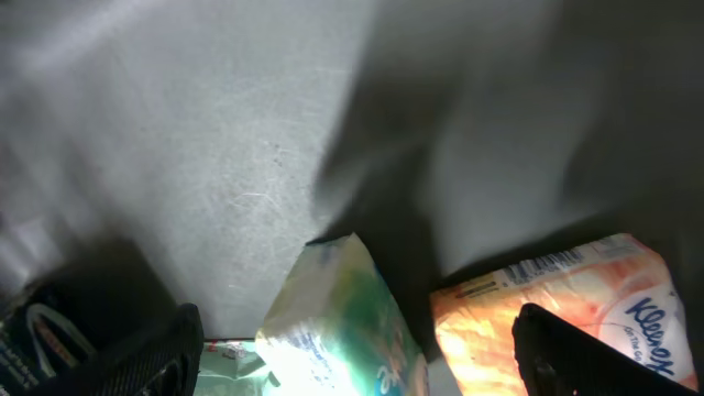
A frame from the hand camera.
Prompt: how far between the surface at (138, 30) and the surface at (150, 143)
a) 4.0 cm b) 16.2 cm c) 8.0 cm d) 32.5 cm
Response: a)

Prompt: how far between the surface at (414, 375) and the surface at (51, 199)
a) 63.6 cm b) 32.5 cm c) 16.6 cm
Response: c)

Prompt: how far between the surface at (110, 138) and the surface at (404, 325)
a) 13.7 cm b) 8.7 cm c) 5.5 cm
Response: a)

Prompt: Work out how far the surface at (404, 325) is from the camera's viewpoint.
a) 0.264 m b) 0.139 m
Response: b)

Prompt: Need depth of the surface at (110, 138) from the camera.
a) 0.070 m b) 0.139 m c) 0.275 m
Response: b)

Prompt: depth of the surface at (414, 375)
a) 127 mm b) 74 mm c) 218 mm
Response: a)

